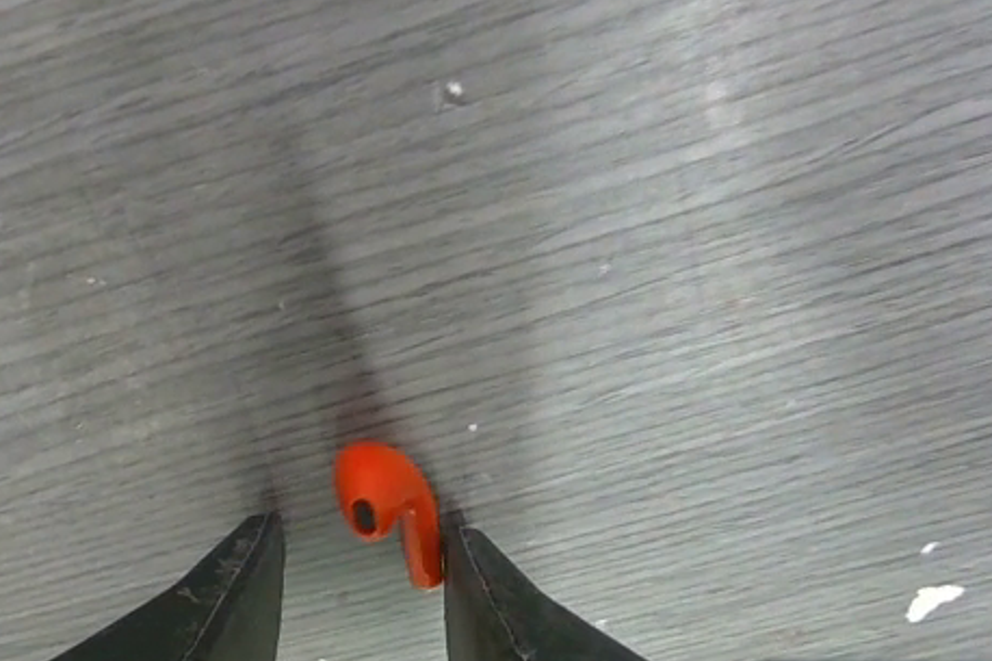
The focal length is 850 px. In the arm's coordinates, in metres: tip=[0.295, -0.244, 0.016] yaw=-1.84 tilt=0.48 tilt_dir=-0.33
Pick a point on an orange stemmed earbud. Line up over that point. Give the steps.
Orange stemmed earbud: at (382, 490)
Spot straight below the gripper: (358, 537)
Error right in the image ~ 0.004 m
Error up in the image ~ 0.012 m
Image right, in the arm's axes = (cos(yaw), sin(yaw)) = (cos(-1.84), sin(-1.84)) = (-0.266, -0.964)
Image up, in the arm's axes = (-sin(yaw), cos(yaw)) = (0.964, -0.266)
Move = error right * image right + error up * image up = 0.004 * (-0.266, -0.964) + 0.012 * (0.964, -0.266) = (0.011, -0.007) m
Target = tip + move = (0.295, -0.244) + (0.011, -0.007) = (0.306, -0.251) m
Distance to move = sqrt(0.011**2 + (-0.007)**2) = 0.013 m
Lined up before the move (within 0.02 m)? 0.013 < 0.02, so yes
